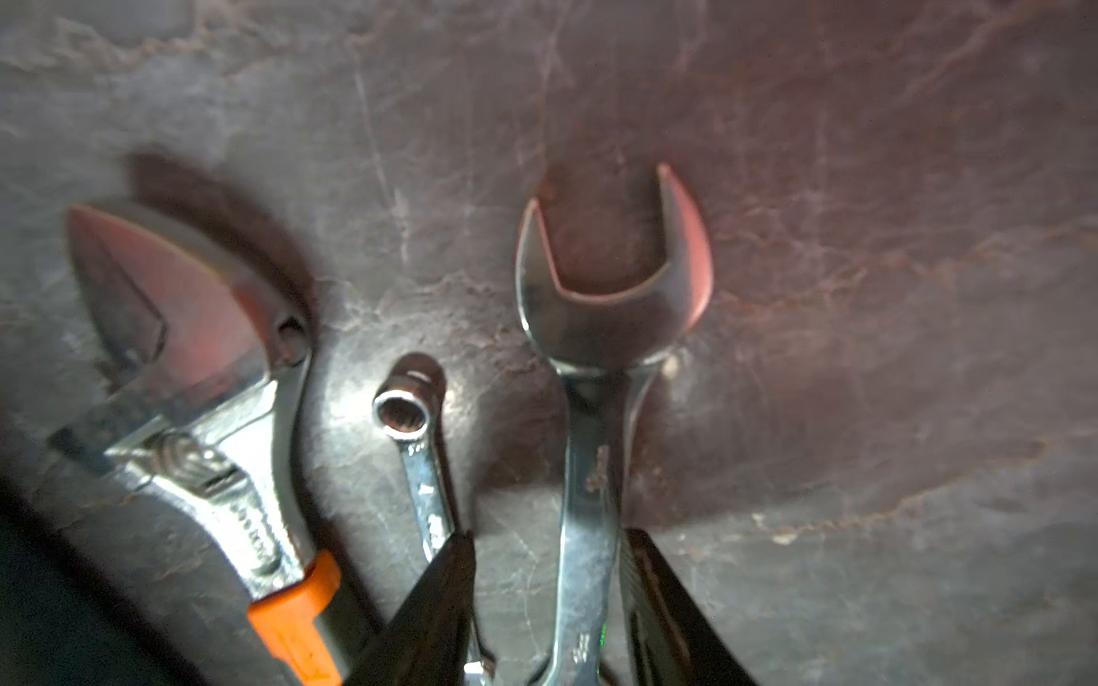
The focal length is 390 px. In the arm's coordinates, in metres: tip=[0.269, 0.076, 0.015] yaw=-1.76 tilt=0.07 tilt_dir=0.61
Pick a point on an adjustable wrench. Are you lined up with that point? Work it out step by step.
Adjustable wrench: at (203, 336)
Going straight down, the gripper lands at: (546, 533)
Offset right in the picture ~ -0.059 m
Offset up in the picture ~ 0.058 m
Picture right, in the arm's axes = (cos(yaw), sin(yaw)) = (cos(-1.76), sin(-1.76)) = (-0.188, -0.982)
Picture up, in the arm's axes = (-sin(yaw), cos(yaw)) = (0.982, -0.188)
Move = offset right * picture right + offset up * picture up = -0.059 * (-0.188, -0.982) + 0.058 * (0.982, -0.188) = (0.068, 0.047) m
Goal = tip + move = (0.269, 0.076) + (0.068, 0.047) = (0.337, 0.123) m
Distance to move = sqrt(0.068**2 + 0.047**2) = 0.083 m
Lined up (within 0.02 m)? 0.083 >= 0.02, so no
